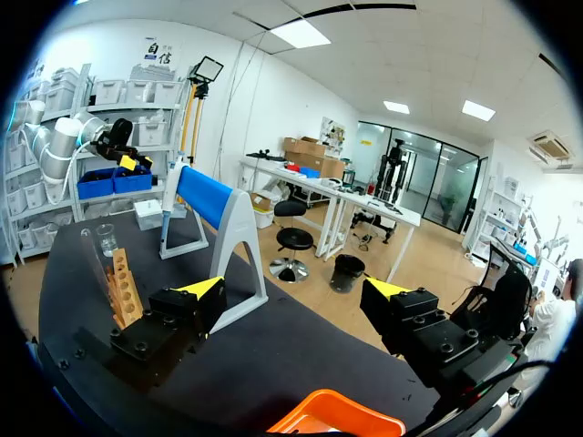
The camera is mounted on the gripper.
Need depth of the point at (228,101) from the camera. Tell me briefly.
About 2.30 metres.
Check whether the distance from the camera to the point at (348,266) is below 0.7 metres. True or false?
False
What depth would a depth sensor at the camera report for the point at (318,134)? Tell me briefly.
About 4.15 metres.
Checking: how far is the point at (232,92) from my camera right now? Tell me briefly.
Somewhere near 2.28 metres.
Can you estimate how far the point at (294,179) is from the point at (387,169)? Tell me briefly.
I get 1.74 metres.
